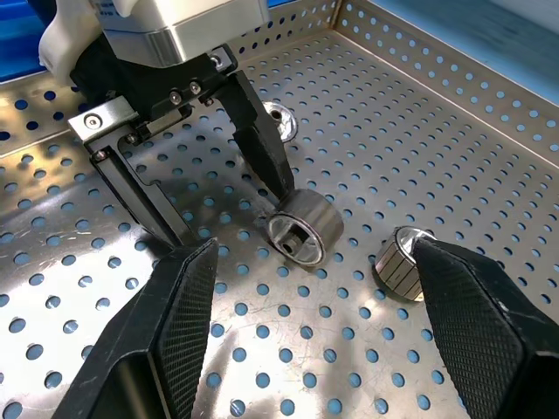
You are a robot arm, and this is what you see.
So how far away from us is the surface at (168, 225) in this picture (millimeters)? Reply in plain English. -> The surface at (168, 225) sits 149 mm from the camera.
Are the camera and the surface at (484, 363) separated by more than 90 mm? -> No.
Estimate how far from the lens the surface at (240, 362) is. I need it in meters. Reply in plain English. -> The camera sees the surface at (240, 362) at a depth of 0.155 m.
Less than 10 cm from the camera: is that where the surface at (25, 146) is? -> No.
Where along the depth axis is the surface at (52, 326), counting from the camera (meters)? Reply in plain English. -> The surface at (52, 326) appears at a camera distance of 0.146 m.
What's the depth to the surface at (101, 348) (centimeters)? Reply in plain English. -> In this image, the depth of the surface at (101, 348) is roughly 5.9 cm.
